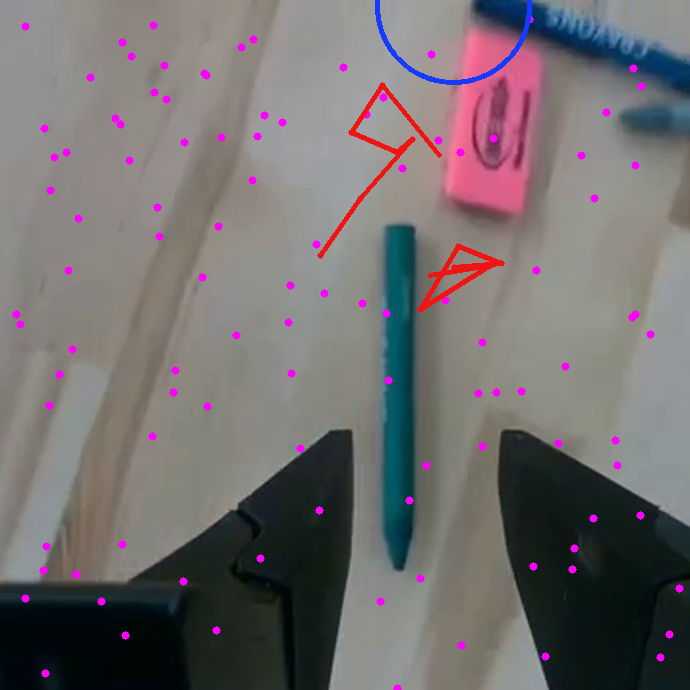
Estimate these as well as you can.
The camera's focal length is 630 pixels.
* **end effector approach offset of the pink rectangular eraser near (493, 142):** 0.084 metres
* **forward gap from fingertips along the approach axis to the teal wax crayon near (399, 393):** 0.052 metres
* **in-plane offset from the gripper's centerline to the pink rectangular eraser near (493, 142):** right by 0.021 metres, then up by 0.051 metres
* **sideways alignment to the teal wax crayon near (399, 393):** left by 0.005 metres
